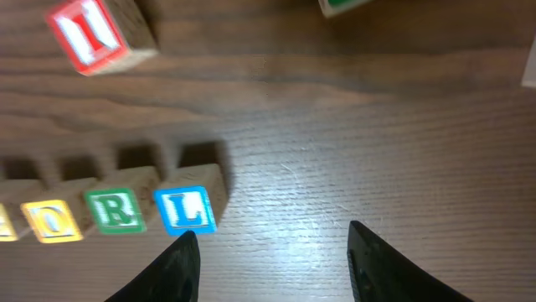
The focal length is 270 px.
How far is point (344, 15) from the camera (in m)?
0.136
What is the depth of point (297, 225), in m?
0.181
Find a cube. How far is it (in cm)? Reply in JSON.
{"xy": [99, 28], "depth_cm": 12.2}
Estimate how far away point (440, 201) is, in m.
0.164
